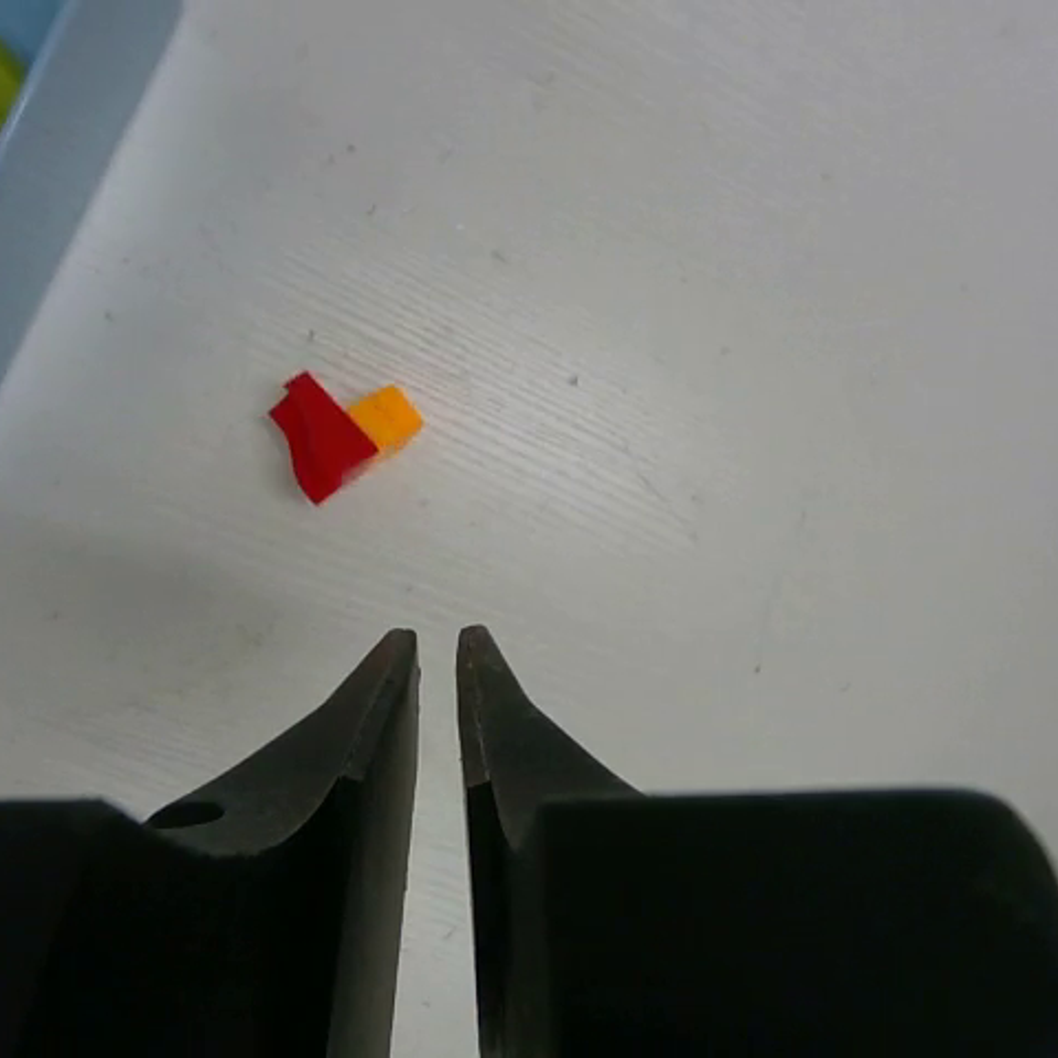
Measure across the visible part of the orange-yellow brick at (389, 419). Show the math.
Real size ≈ 1.8 cm
Opposite edges: (369, 394), (406, 440)
Apparent size = √((406 − 369)² + (440 − 394)²) = 59 px
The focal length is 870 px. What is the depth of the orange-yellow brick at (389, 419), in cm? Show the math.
Depth = focal length × real size ÷ apparent size = 870 × 1.8 ÷ 59 = 26.5 cm
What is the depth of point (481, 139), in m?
0.275
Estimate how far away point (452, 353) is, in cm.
28.0
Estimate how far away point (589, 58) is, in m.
0.279
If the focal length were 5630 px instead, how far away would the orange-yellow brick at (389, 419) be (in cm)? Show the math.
Depth = focal length × real size ÷ apparent size = 5630 × 1.8 ÷ 59 = 171.8 cm
